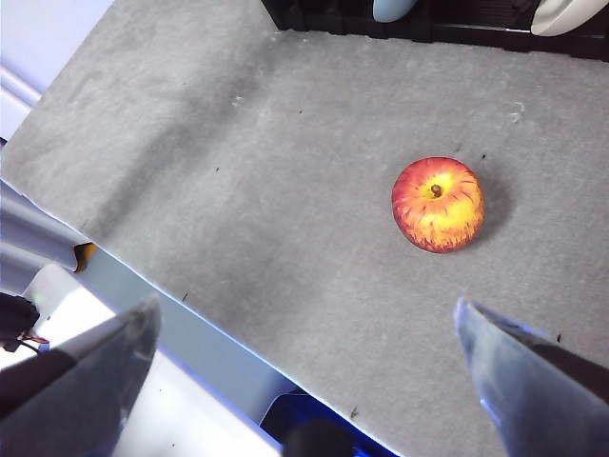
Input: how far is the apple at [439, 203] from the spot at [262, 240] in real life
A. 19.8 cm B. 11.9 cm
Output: A
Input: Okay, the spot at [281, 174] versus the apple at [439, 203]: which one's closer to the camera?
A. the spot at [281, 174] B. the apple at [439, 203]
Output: B
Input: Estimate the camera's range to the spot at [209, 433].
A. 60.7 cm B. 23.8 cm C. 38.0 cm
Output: C
